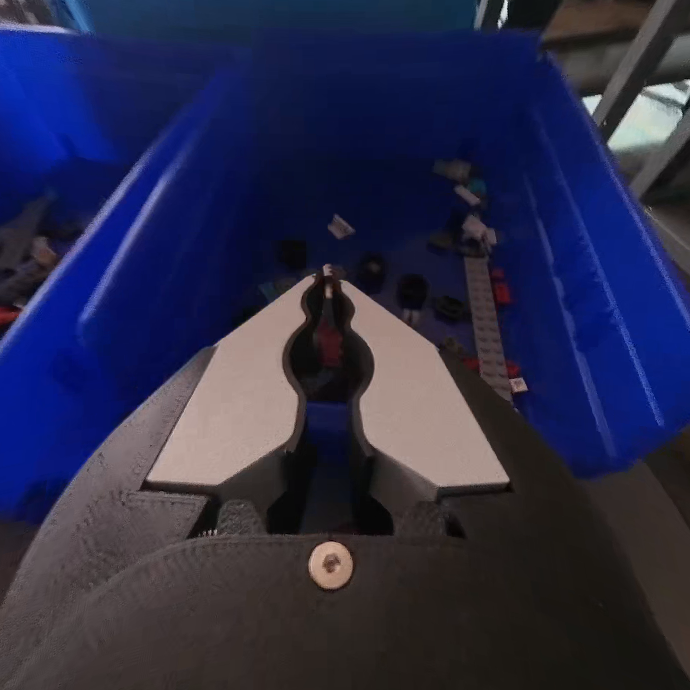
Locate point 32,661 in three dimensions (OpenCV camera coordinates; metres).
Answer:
(-0.036, 0.036, 0.044)

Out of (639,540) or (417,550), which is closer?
(417,550)

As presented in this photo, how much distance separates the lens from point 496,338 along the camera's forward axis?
0.233 metres

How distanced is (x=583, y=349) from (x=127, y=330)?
20.4 cm

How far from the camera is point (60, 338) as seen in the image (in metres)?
0.138

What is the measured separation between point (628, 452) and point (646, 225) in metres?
0.093

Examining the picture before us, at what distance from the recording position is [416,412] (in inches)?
3.19

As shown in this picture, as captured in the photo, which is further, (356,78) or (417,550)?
(356,78)

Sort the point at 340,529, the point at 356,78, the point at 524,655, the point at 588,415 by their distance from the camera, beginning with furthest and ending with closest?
the point at 356,78 → the point at 340,529 → the point at 588,415 → the point at 524,655

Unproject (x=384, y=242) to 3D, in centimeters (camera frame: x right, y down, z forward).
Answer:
(3.0, -8.1, 28.1)

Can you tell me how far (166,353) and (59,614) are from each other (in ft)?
0.434

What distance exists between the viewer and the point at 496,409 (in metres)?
0.083

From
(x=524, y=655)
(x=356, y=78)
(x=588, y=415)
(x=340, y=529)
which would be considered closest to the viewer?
(x=524, y=655)

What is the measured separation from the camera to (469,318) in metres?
0.248

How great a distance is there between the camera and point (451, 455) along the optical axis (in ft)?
0.240

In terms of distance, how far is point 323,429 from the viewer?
0.527 feet

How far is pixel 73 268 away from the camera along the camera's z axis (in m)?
0.136

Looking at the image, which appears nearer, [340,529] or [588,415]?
[588,415]

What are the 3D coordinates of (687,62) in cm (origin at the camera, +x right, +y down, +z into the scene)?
(161.7, -133.9, 167.4)

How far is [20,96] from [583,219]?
426 millimetres

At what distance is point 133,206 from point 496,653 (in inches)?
7.45

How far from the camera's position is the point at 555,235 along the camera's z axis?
210mm

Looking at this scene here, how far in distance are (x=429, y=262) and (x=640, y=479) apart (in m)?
0.174
